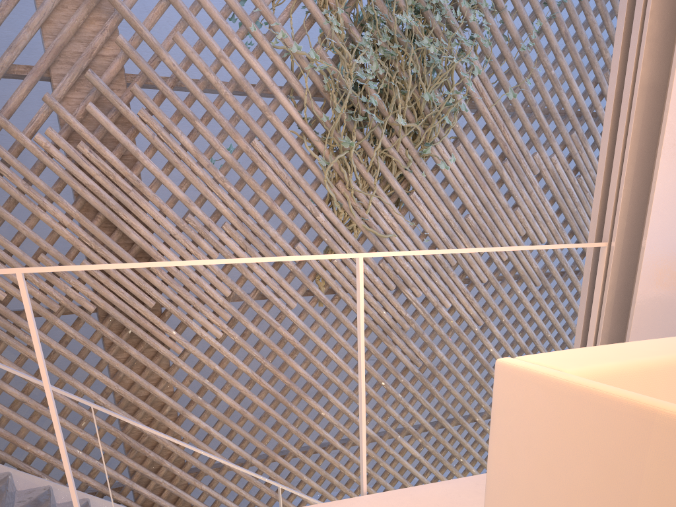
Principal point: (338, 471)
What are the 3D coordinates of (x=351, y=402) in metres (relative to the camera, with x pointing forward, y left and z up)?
(2.78, -0.07, 0.36)

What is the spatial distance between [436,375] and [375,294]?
57cm

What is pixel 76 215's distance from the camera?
1.96 meters

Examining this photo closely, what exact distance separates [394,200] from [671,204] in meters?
1.67

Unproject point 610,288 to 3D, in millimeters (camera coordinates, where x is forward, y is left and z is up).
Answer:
(1182, -593, 398)

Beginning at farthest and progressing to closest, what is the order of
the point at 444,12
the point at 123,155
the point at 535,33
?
the point at 535,33
the point at 444,12
the point at 123,155

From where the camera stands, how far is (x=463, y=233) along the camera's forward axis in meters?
2.67

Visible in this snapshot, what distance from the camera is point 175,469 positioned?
2.44 meters

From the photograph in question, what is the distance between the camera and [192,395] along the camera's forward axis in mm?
2356

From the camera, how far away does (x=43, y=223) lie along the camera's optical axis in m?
3.21

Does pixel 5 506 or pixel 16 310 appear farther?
pixel 16 310

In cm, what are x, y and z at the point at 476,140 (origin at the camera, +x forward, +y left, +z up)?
(259, -66, 158)

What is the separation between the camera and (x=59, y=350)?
6.82 feet

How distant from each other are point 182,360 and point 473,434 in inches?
66.3

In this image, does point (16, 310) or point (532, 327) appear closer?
point (16, 310)

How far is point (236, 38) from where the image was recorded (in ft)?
6.51

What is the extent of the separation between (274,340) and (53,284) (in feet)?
6.44

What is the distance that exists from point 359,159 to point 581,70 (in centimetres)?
128

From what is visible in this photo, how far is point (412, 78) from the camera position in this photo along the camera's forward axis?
7.75ft

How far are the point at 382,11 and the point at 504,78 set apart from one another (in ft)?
2.16

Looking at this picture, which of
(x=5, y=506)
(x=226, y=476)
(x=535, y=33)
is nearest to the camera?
(x=5, y=506)

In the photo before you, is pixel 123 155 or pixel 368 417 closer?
pixel 123 155

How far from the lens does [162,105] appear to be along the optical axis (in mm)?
3191
